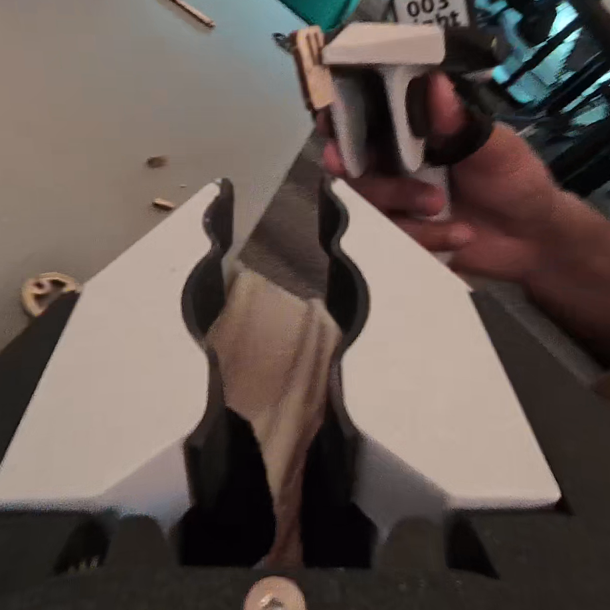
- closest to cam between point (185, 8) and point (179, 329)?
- Point (179, 329)
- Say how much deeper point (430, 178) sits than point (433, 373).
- 19.4 cm
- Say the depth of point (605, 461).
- 7.2 cm
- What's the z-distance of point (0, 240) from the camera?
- 22.6 cm
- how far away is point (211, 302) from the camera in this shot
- 10.3 cm
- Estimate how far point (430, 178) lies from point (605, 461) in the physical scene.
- 22.3 cm
